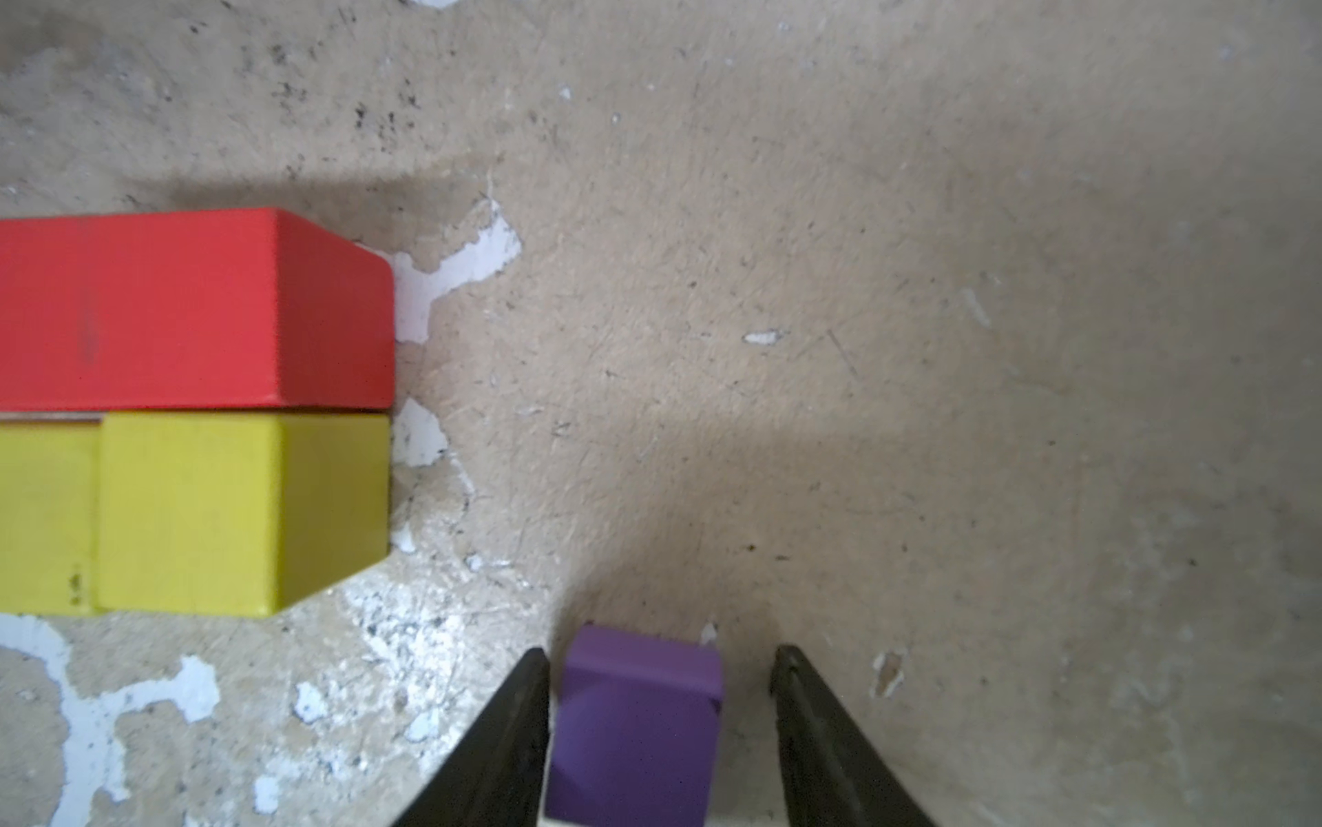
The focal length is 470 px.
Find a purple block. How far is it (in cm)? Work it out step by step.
Location: (640, 687)
Edge pixels: (556, 720), (716, 745)
Apparent span = sqrt((716 - 556)^2 + (745 - 720)^2) = 162 px
True span ≈ 2.9 cm
Distance from the camera = focal length * true span / apparent span = 470 * 2.9 / 162 = 8.4 cm
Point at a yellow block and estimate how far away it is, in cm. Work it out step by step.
Location: (245, 506)
Edge pixels: (241, 614), (245, 412)
Apparent span = sqrt((245 - 241)^2 + (614 - 412)^2) = 202 px
True span ≈ 3.0 cm
Distance from the camera = focal length * true span / apparent span = 470 * 3.0 / 202 = 7.0 cm
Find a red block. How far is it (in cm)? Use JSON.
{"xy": [227, 308], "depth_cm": 7.3}
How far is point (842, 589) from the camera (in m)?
0.098
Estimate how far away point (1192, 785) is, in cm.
9.4
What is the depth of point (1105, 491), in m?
0.095
